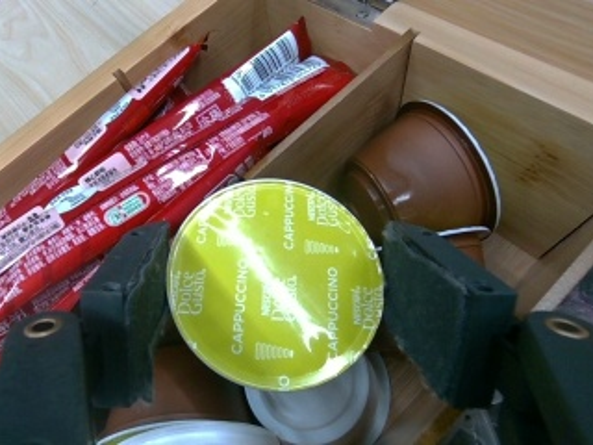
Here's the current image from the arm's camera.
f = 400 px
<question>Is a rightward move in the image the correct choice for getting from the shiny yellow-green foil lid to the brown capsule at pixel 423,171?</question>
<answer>Yes</answer>
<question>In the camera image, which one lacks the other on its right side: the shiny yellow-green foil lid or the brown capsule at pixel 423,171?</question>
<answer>The brown capsule</answer>
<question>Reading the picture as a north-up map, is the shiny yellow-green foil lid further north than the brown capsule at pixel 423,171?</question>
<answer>No</answer>
